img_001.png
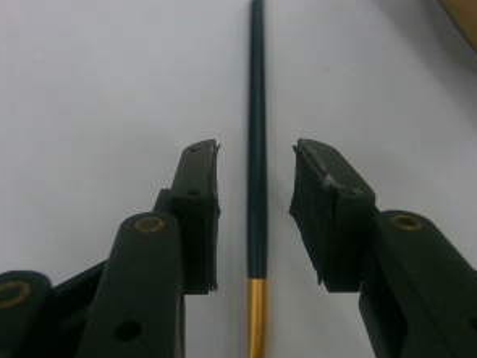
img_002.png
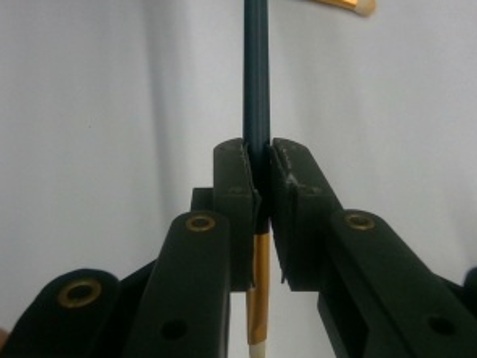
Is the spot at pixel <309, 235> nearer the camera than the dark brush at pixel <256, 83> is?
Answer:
yep
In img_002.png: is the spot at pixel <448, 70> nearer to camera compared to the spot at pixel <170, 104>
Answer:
nope
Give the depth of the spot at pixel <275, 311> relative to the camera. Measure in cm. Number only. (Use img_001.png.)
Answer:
13.6
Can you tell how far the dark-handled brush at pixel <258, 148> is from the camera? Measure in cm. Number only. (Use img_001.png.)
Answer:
13.5
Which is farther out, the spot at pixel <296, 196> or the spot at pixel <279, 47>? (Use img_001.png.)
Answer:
spot at pixel <279, 47>
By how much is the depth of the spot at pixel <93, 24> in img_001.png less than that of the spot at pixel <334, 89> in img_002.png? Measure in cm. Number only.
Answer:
8.1
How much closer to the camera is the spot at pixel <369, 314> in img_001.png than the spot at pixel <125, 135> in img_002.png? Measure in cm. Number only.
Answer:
11.2
